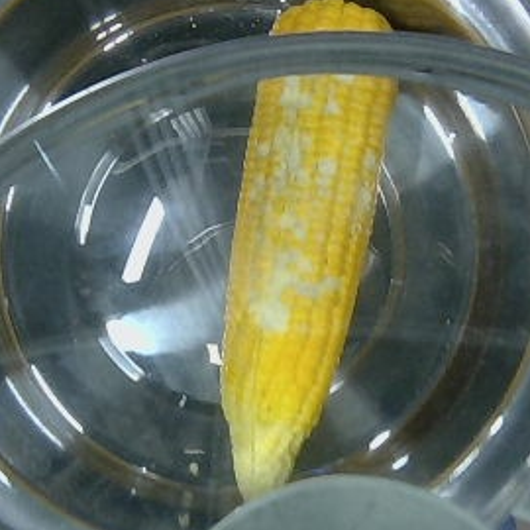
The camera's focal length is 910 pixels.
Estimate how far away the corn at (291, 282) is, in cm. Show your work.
Actual size ≈ 4.6 cm
Opposite edges: (230, 272), (354, 294)
Size in pixels = √((354 - 230)² + (294 - 272)²) = 126 px
Depth = focal length × actual size / size in pixels = 910 × 4.6 / 126 = 33.2 cm
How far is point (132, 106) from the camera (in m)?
0.19
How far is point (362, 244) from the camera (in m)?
0.33
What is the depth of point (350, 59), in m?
0.19
